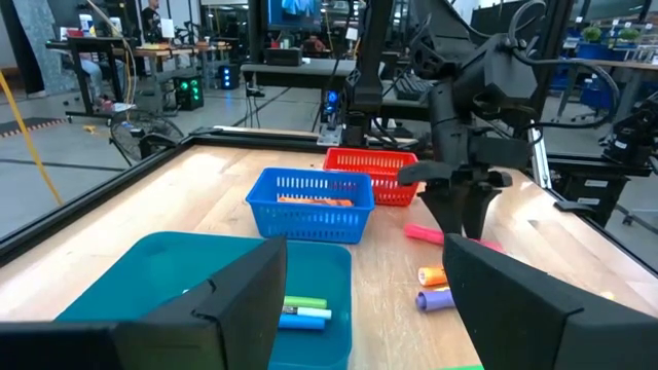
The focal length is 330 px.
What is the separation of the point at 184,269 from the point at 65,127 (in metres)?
4.00

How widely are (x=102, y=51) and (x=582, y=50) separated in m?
4.93

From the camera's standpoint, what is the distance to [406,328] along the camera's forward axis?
0.30 metres

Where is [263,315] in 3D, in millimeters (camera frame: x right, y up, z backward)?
(-17, -31, -82)

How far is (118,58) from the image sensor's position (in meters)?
3.43

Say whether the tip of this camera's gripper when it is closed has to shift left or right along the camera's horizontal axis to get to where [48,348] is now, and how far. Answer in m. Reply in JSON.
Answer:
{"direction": "left", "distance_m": 0.041}

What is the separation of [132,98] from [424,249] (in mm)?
3916

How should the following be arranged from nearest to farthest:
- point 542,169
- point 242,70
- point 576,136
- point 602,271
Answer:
1. point 602,271
2. point 542,169
3. point 242,70
4. point 576,136

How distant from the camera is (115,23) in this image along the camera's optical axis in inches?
132.94

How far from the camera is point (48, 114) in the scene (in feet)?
11.44

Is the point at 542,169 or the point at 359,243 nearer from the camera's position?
the point at 359,243

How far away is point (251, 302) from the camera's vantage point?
0.242 feet

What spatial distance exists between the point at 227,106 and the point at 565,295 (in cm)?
422.7

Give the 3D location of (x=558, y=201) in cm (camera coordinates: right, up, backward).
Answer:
(37.9, -2.3, -55.1)

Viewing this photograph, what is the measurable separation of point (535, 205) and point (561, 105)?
3993mm

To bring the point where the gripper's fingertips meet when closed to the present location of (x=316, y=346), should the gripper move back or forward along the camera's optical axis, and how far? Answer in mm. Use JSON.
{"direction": "forward", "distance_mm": 163}

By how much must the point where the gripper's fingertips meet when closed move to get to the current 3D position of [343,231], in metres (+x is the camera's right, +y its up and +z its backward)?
(0.005, -0.034, -0.297)

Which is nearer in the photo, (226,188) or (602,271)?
(602,271)

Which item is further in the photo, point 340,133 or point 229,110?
point 229,110

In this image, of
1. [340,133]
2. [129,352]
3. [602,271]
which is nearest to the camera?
[129,352]

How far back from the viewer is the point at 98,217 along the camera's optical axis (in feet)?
1.45

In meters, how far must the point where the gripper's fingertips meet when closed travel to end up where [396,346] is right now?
0.21

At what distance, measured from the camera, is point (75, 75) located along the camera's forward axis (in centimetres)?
335.0

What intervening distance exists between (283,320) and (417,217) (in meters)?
0.28

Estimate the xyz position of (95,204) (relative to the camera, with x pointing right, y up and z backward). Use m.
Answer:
(-0.331, -0.022, -0.461)

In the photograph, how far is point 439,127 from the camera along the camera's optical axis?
0.41 m

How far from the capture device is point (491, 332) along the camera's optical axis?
8.0cm
